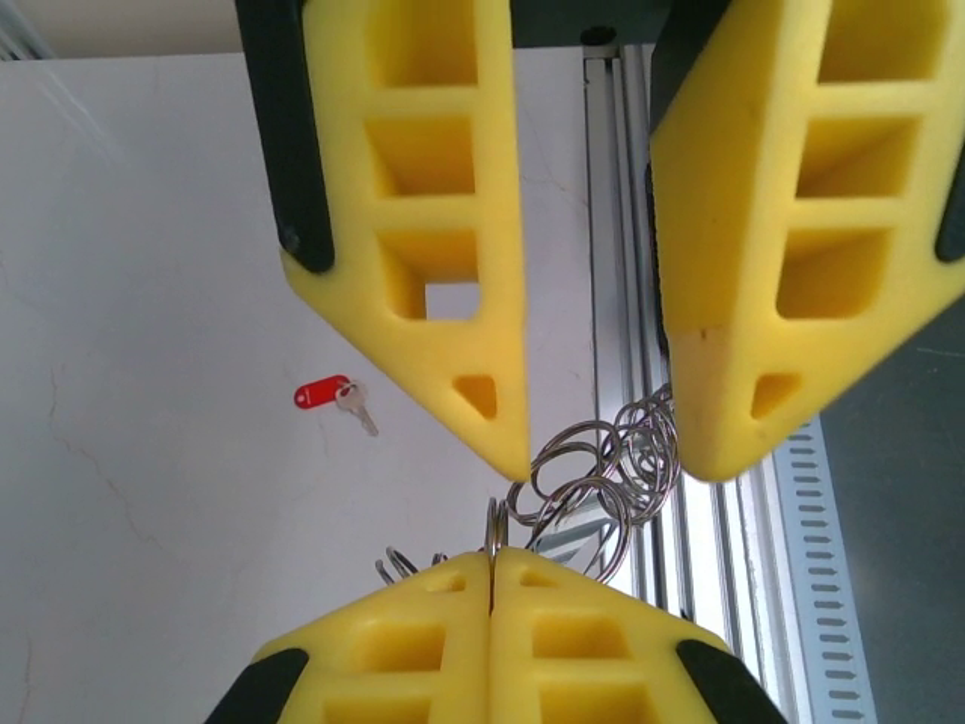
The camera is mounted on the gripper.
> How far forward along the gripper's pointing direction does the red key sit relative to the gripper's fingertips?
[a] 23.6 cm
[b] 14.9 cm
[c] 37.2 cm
[c] 37.2 cm
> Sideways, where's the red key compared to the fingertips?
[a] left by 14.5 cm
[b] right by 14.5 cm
[a] left by 14.5 cm
